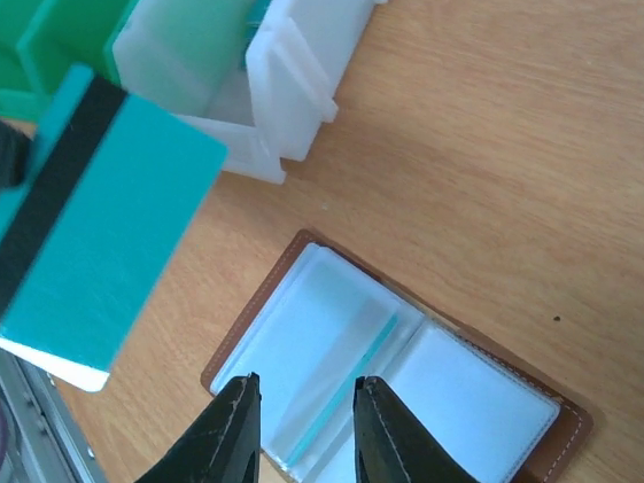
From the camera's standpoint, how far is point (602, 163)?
20.1 centimetres

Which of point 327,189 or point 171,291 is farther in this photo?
point 171,291

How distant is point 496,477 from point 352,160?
16.8cm

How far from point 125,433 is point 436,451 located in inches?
9.88

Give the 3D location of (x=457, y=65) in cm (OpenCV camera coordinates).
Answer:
(7.4, -9.7, 25.0)

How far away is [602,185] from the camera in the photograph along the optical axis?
0.20 meters

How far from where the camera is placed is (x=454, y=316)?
8.05 inches

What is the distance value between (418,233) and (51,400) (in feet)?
0.89

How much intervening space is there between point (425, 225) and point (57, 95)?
0.540ft

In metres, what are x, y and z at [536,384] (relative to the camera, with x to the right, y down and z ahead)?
(0.084, 0.056, 0.179)

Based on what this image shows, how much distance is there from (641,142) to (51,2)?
39.3cm

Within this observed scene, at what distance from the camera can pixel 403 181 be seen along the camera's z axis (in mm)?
240

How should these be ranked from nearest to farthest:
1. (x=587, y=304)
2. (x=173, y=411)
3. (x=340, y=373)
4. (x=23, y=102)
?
(x=587, y=304)
(x=340, y=373)
(x=173, y=411)
(x=23, y=102)

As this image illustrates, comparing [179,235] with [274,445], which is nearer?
[179,235]

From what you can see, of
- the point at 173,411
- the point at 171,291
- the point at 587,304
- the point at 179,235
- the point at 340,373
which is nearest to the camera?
the point at 179,235

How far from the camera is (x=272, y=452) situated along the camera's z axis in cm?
20.8

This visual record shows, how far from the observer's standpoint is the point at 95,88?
130 mm

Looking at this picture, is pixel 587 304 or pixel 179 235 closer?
pixel 179 235

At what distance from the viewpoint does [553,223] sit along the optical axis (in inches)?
7.89

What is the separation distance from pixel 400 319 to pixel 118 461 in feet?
0.61

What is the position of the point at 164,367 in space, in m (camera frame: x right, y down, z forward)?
(-0.093, 0.075, 0.263)

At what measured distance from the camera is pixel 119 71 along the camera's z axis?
0.877 feet

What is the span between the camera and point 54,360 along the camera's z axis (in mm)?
129
